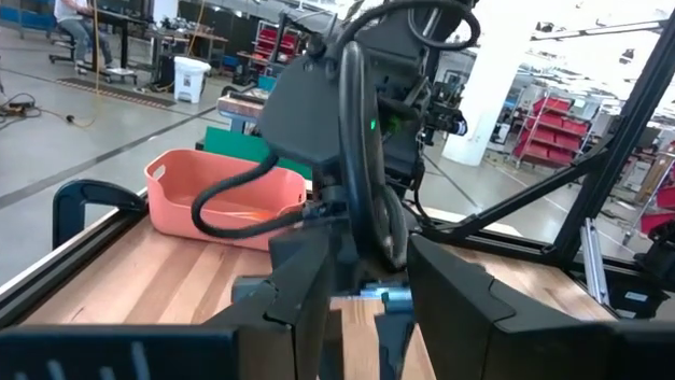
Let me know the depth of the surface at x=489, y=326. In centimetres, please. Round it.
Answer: 6 centimeters from the camera.
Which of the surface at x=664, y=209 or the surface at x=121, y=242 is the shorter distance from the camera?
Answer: Pretty sure it's the surface at x=121, y=242.
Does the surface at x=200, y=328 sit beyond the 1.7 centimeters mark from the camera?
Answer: Yes.
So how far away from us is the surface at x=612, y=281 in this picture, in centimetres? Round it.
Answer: That's 67 centimeters.
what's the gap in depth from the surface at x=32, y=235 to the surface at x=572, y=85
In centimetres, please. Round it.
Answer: It's 304 centimeters deeper.
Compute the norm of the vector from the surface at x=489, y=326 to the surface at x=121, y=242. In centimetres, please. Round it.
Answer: The distance is about 46 centimeters.
